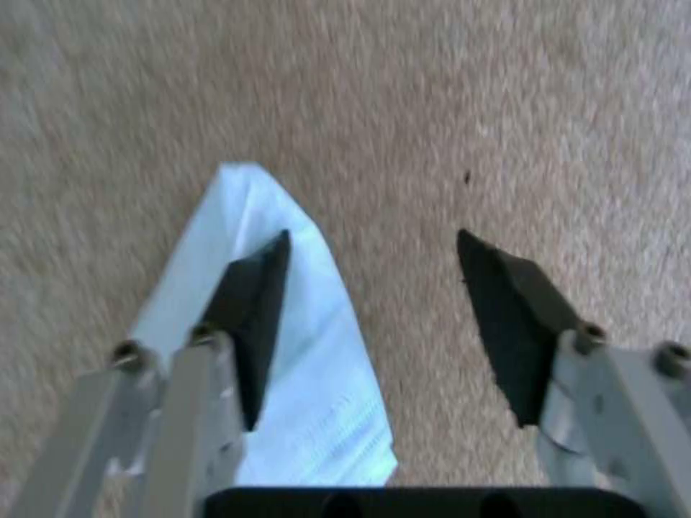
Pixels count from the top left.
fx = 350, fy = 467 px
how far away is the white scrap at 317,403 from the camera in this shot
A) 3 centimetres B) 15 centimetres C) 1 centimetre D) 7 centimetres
B

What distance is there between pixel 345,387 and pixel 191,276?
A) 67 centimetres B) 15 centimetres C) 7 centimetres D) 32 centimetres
C

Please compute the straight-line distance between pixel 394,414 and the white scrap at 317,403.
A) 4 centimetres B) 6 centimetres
A

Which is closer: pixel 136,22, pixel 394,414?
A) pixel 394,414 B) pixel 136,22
B

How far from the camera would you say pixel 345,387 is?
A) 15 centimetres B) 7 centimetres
A

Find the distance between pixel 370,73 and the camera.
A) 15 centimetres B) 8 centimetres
A

